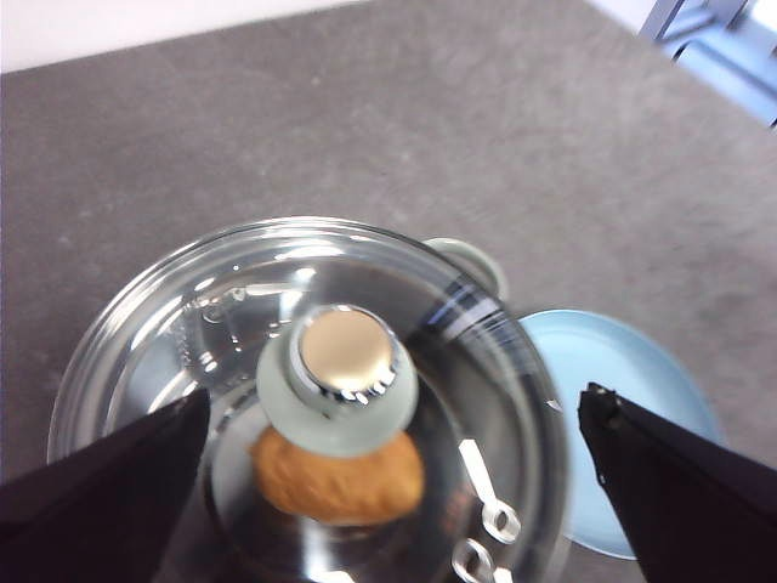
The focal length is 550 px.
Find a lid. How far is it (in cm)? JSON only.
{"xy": [300, 290], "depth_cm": 34.1}
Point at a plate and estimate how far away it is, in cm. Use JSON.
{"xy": [584, 346], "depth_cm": 49.4}
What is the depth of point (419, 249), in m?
0.35
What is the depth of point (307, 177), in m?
0.56
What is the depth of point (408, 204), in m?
0.57
